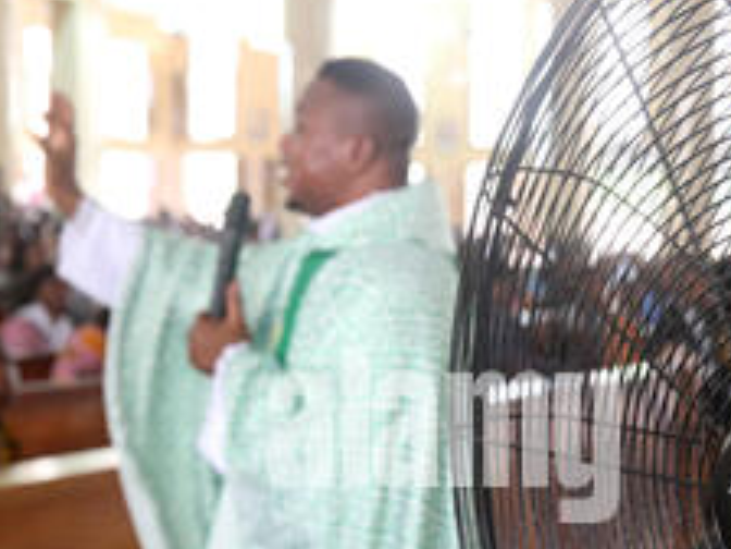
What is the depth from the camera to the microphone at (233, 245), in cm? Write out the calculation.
Edges: (243, 190), (220, 317)
True size across the line of sight ≈ 18.1 cm
Size in pixels = √((243 − 220)² + (317 − 190)²) = 129 px
Focal length ≈ 1570 px
Depth = focal length × true size ÷ size in pixels = 1570 × 18.1 ÷ 129 = 220.3 cm
